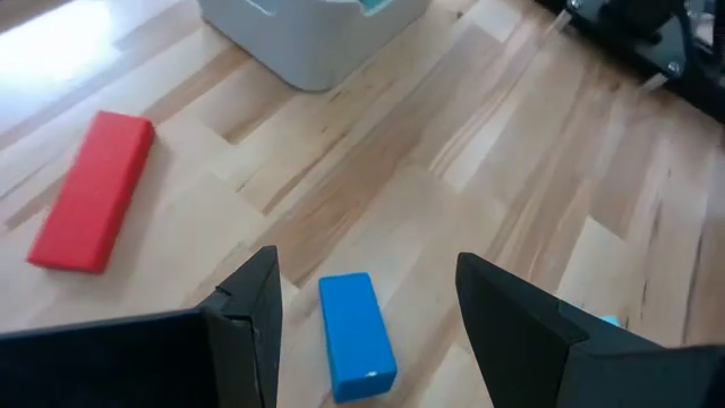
Q1. After turning the printed photo 360 degrees, which side of the blue bar seen at (356, 336) is the red bar seen at (92, 189) on, left or right?
A1. Left

Q2. From the camera's view, would pushing the red bar seen at (92, 189) on its right side make it slide toward the blue bar seen at (356, 336)?
A2. No

